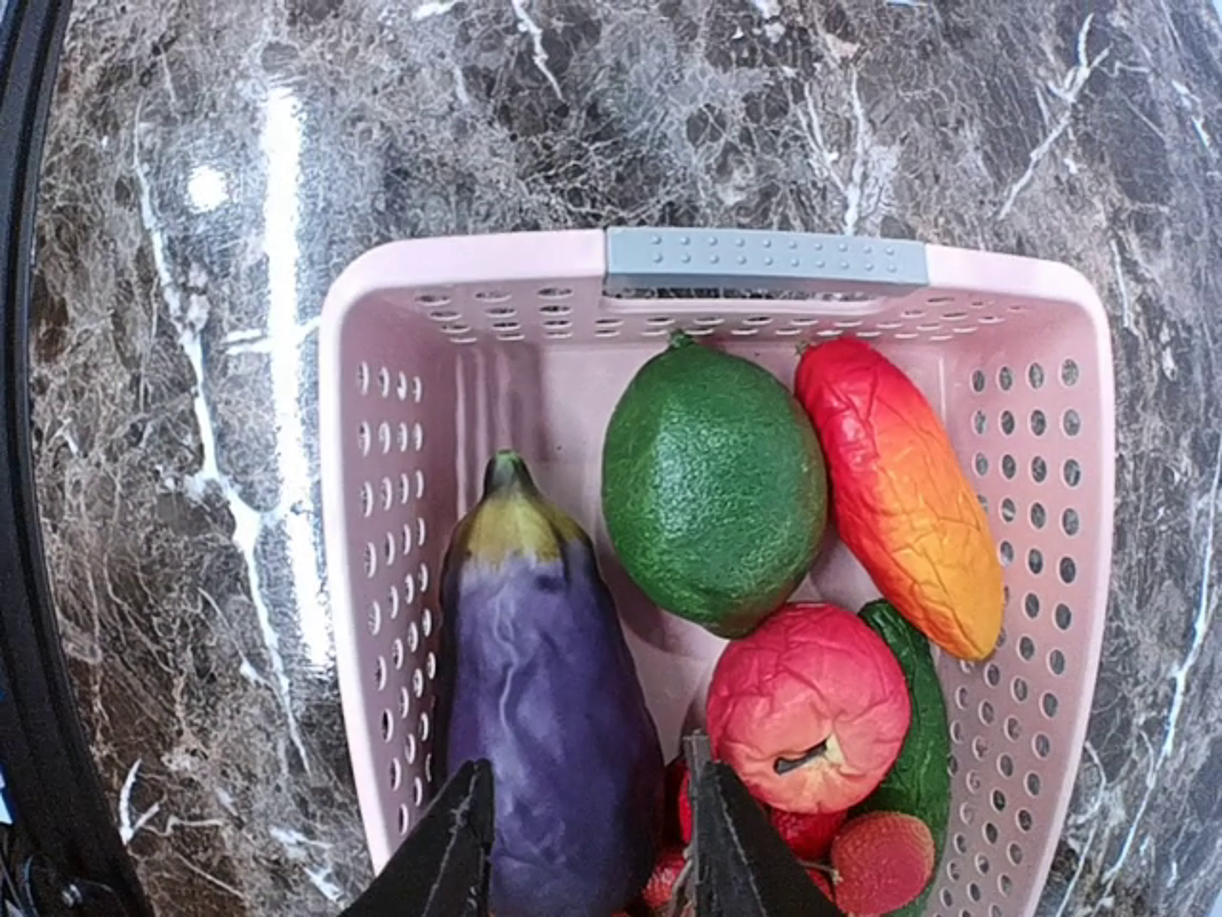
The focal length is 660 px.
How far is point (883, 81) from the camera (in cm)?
22.2
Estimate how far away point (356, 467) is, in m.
0.145
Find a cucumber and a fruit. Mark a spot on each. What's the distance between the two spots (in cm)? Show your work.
Cucumber: pixel (913, 788), depth ≈ 19.6 cm
Fruit: pixel (715, 478), depth ≈ 16.7 cm
Difference in the image plane ≈ 14.0 cm
Depth difference = 19.6 - 16.7 = 2.9 cm
Straight-line distance = sqrt(difference in the image plane^2 + depth difference^2) = sqrt(14.0^2 + 2.9^2) = 14.3 cm
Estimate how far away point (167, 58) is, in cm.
20.7
